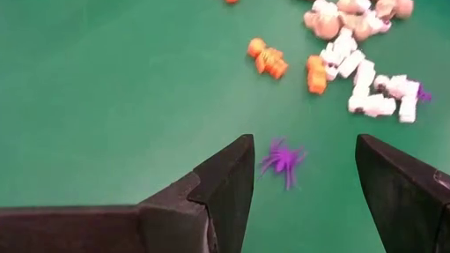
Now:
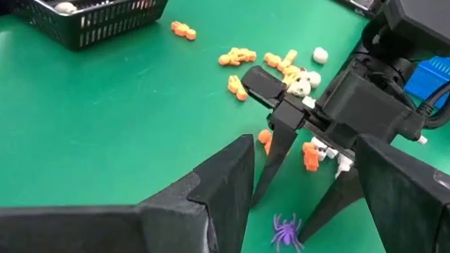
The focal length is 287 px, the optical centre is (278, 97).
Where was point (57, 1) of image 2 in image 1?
out of view
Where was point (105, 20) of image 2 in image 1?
out of view
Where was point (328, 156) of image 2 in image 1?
[340, 74]
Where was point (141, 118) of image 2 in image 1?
[88, 21]
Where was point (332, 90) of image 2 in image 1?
moved
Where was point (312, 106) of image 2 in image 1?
[325, 12]
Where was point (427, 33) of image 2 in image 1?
moved
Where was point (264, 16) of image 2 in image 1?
out of view
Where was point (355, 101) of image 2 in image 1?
moved
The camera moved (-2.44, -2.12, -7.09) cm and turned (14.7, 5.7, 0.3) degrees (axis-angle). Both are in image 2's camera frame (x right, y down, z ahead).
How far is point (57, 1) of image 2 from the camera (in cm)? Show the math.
Match in image 1: out of view, so can't triangulate
Estimated depth ~ 32.7 cm
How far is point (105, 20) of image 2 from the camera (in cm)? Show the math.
Match in image 1: out of view, so can't triangulate
Estimated depth ~ 28.9 cm
